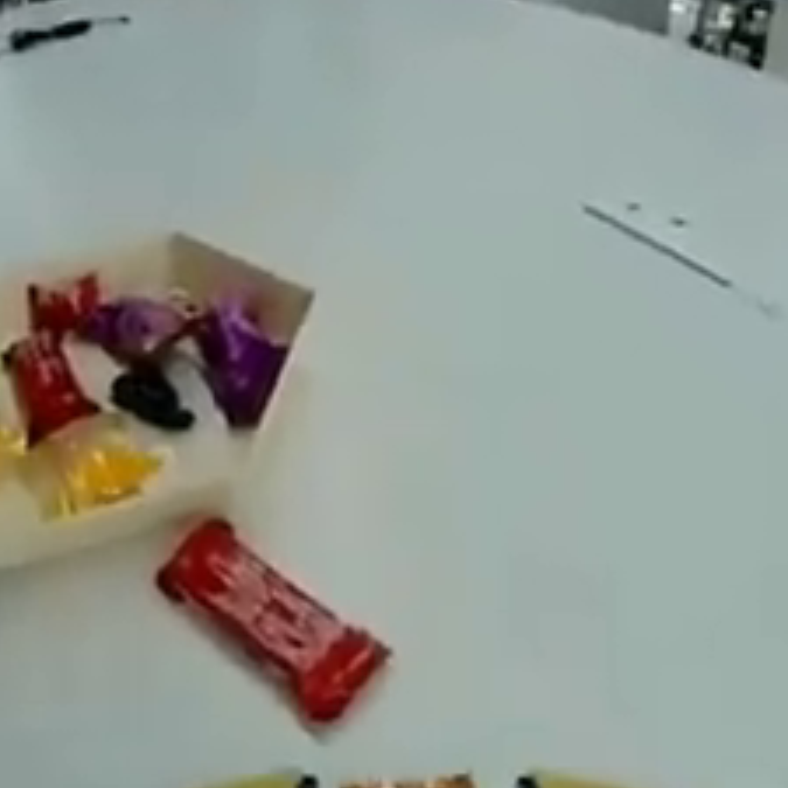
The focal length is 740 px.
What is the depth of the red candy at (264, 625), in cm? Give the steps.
True size ≈ 2.9 cm
Endpoints: (245, 650), (297, 584)
Apparent size = √((297 − 245)² + (650 − 584)²) = 84 px
Depth = focal length × true size / apparent size = 740 × 2.9 / 84 = 25.5 cm
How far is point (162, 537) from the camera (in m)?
0.272
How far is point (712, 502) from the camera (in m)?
0.294
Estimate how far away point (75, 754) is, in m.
0.207
